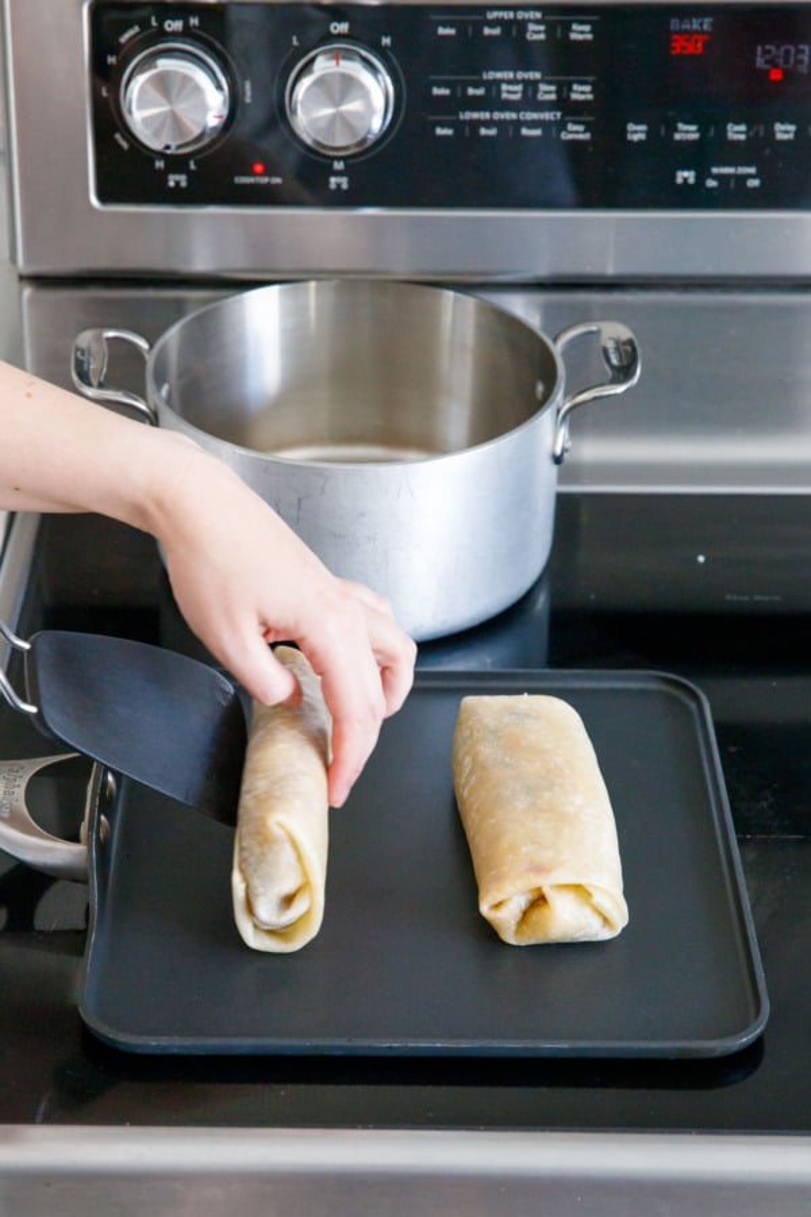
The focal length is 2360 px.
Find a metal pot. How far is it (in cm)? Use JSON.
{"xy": [381, 429], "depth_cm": 138.1}
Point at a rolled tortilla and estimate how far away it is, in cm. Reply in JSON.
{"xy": [283, 820], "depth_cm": 104.9}
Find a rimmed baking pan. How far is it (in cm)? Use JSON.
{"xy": [433, 914], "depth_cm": 106.6}
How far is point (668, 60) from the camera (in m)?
1.302
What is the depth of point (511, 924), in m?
1.052
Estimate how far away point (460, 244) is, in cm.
135.2
